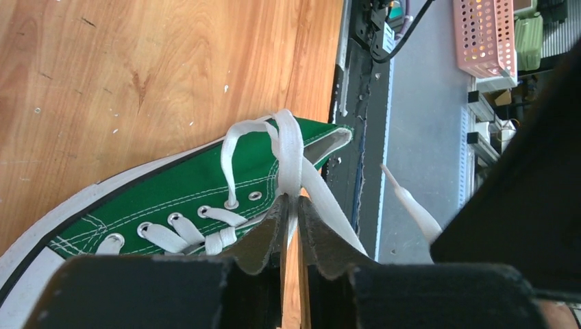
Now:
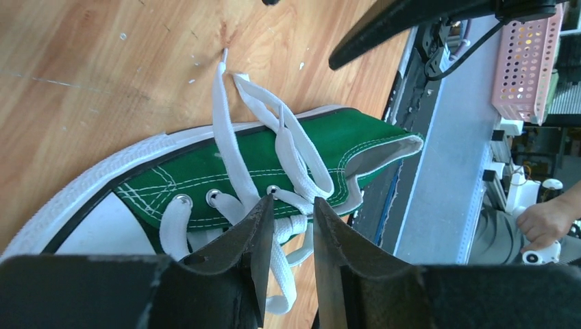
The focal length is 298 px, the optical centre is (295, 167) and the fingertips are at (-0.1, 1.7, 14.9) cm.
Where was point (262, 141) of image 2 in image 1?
[189, 169]
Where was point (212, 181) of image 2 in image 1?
[142, 216]
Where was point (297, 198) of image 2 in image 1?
[225, 212]
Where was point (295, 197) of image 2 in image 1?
[224, 211]
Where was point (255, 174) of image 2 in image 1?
[185, 200]
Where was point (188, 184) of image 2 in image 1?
[118, 224]
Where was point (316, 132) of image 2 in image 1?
[244, 147]
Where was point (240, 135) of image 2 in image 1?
[166, 168]
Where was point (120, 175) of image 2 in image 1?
[53, 230]
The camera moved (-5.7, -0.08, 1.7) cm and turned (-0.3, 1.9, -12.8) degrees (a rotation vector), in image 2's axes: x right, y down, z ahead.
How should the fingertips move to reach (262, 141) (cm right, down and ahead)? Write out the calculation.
In image 1: (189, 169)
Lens distortion: small
Without the rotation = (189, 169) rotated by (0.3, -1.9, 12.8) degrees = (180, 143)
Shift in x = 180 - 262 = -82 px
Pixels from centre = 180 - 295 = -115 px
Depth = (focal length × move right - pixels from centre × move ahead) / shift = (298 × (-5.7) - (-115) × 1.7) / (-82) = (-1698.6 - (-195.5)) / (-82) = -1503.1 / (-82) = 18.3 cm
Right of the camera = (x - centre x) × depth / focal length = (262 - 295) × 18.3 / 298 = -2.0 cm
Down from the camera = (y - centre y) × depth / focal length = (141 - 167) × 18.3 / 298 = -1.6 cm
From the fingertips = (right, down, depth) - fingertips = (-2.0, -1.6, 18.3) - (-0.1, 1.7, 14.9) = (-1.9, -3.3, 3.4) cm
Between the fingers? no
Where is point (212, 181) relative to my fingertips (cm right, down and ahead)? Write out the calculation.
In image 1: (142, 216)
Lens distortion: small
Without the rotation = (142, 216) rotated by (0.3, -1.9, 12.8) degrees = (122, 178)
Shift in x = 122 - 212 = -90 px
Pixels from centre = 122 - 295 = -173 px
Depth = (focal length × move right - pixels from centre × move ahead) / shift = (298 × (-5.7) - (-173) × 1.7) / (-90) = (-1698.6 - (-294.1)) / (-90) = -1404.5 / (-90) = 15.6 cm
Right of the camera = (x - centre x) × depth / focal length = (212 - 295) × 15.6 / 298 = -4.3 cm
Down from the camera = (y - centre y) × depth / focal length = (181 - 167) × 15.6 / 298 = 0.7 cm
From the fingertips = (right, down, depth) - fingertips = (-4.3, 0.7, 15.6) - (-0.1, 1.7, 14.9) = (-4.2, -1.0, 0.7) cm
Between the fingers? maybe
